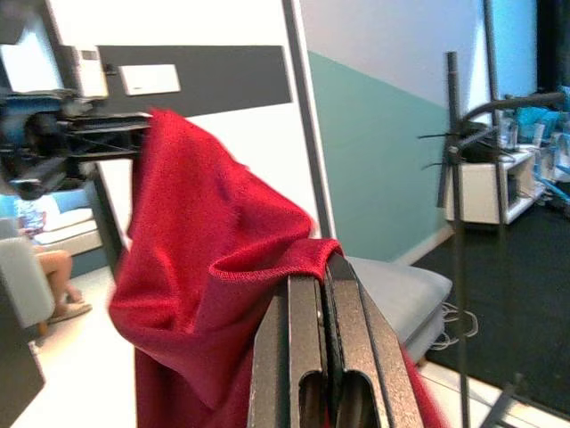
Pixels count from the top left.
Please tell me the depth of the spot at (112, 144) as seen from the camera. No need to be exact. 21 centimeters
Which has more distance from the camera: the spot at (117, 126) or the spot at (234, 164)? the spot at (117, 126)
Is the distance from the camera to the spot at (263, 213) smaller than the distance from the camera to the spot at (171, 340)? no
Pick the farther one: the spot at (66, 72) or the spot at (286, 90). the spot at (286, 90)
how far is it the spot at (234, 164) to the spot at (263, 213)
No need to be exact. 4 centimeters
What is the direct line distance between the spot at (112, 144) and the spot at (66, 72)? No need to be exact. 87 centimeters
Could you tell me how far apart the spot at (117, 126) and the spot at (286, 90) really are? No need to be exact. 118 centimeters
